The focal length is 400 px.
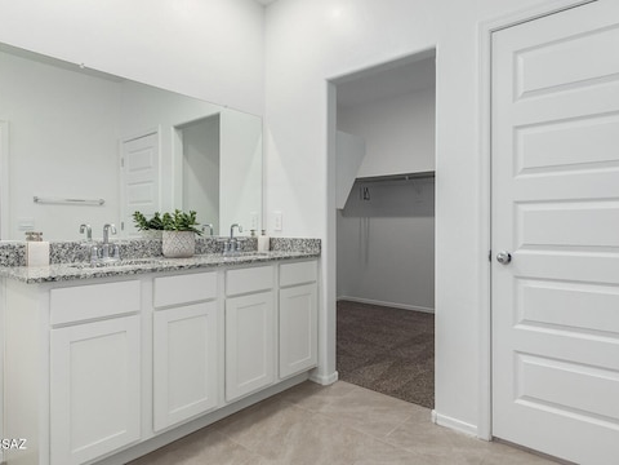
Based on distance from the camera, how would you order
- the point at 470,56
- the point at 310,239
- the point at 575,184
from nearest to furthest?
the point at 575,184 < the point at 470,56 < the point at 310,239

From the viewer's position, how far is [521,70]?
6.07 feet

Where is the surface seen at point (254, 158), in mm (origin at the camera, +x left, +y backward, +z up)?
(401, -3057, 554)

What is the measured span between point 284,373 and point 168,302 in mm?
945

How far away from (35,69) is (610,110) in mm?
2642

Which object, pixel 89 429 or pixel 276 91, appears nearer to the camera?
pixel 89 429

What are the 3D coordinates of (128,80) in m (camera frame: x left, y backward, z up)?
(1.01, -2.36, 0.85)

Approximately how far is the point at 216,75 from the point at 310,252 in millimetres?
1353

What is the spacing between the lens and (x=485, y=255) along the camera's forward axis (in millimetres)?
1962

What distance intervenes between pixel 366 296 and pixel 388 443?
3665mm

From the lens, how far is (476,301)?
200 centimetres

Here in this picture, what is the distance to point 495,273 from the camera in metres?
1.95

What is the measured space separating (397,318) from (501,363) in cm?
275

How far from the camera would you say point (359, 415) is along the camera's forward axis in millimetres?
2286

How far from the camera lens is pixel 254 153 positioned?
3053 millimetres

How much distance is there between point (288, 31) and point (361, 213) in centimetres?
305

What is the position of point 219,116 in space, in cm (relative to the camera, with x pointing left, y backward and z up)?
(61, -282, 79)

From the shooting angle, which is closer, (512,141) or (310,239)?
(512,141)

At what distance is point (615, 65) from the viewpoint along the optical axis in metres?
1.59

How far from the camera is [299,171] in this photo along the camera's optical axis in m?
2.86

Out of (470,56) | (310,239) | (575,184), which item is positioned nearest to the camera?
(575,184)

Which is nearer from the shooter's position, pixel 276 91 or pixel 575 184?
pixel 575 184

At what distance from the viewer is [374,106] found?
5.02 meters
